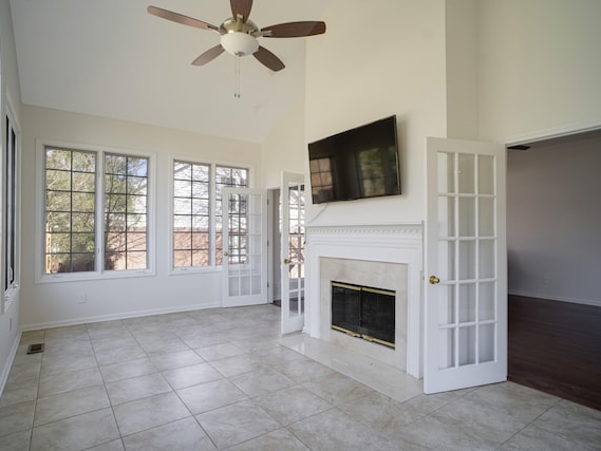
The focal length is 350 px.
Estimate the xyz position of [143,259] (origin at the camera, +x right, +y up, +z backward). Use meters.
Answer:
(-2.51, -0.54, -5.42)

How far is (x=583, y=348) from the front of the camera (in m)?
3.96

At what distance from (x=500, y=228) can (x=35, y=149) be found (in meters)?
5.60

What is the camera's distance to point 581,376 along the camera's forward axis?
3194 mm

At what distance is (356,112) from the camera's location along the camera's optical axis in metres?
3.86

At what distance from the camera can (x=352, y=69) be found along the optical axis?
155 inches

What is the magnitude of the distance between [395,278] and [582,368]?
6.31 feet

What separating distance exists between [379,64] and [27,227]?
4.82 m

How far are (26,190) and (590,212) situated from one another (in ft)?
29.0

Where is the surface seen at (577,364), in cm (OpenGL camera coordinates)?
(267, -135, -347)

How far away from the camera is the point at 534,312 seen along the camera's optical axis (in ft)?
18.7

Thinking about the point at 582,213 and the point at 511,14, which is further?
the point at 582,213

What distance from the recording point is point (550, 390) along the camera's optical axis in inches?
115

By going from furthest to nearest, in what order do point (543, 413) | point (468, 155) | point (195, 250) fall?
point (195, 250), point (468, 155), point (543, 413)

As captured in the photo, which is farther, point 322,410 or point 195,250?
point 195,250

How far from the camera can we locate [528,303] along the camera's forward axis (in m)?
6.37

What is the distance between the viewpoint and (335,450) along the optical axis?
6.86 ft

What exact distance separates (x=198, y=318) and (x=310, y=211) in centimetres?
243

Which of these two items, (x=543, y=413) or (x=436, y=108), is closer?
(x=543, y=413)

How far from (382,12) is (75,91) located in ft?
13.0

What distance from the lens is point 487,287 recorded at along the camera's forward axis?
3.13 m

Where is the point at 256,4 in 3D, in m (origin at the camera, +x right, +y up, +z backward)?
(-0.51, 2.54, -3.98)

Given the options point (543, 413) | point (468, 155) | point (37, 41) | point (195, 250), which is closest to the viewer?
point (543, 413)
